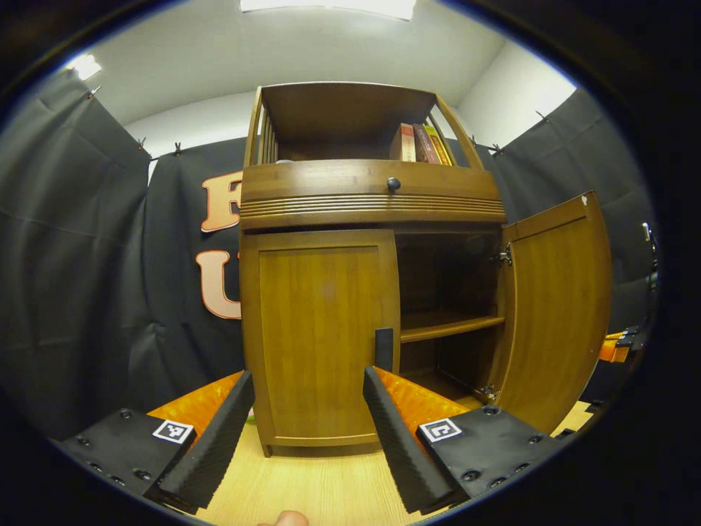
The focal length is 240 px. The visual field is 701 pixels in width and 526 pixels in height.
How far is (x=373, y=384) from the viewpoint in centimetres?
12.9

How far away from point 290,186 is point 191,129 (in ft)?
6.087

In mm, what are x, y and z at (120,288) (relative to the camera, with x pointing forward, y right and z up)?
(547, -846, -109)

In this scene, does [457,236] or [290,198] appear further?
[457,236]

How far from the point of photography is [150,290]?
2.305 feet

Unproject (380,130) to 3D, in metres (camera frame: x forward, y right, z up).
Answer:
(0.813, 0.153, 0.609)

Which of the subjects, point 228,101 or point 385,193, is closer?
point 385,193

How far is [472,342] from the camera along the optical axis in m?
0.562

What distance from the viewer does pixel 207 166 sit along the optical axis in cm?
90.8

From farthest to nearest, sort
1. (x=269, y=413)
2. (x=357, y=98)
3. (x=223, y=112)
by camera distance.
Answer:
(x=223, y=112) > (x=357, y=98) > (x=269, y=413)

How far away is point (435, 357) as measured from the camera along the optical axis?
29.35 inches

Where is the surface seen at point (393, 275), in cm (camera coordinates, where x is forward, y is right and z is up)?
(41.5, 7.8, -2.6)

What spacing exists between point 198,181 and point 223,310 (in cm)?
71.1

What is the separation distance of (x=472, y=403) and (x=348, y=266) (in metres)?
0.539

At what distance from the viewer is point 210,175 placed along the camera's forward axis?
2.954 feet

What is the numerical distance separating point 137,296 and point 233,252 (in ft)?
1.555

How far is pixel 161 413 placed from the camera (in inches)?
2.30

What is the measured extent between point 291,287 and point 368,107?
0.767m

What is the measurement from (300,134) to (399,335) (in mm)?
864

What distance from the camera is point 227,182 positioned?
901 millimetres

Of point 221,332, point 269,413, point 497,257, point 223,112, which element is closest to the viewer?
point 269,413

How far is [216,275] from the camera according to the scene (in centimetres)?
83.7

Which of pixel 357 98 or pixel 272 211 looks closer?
pixel 272 211
